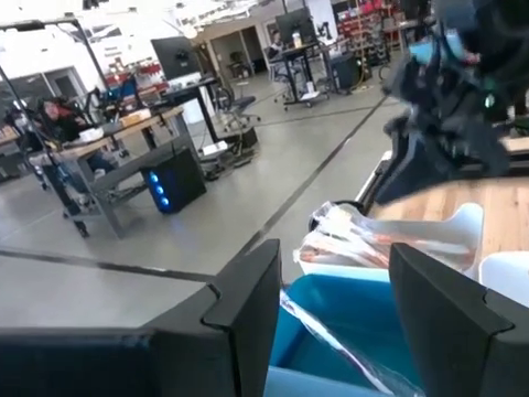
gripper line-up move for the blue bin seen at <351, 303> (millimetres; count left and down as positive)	[-39, 185]
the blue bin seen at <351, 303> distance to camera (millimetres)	393
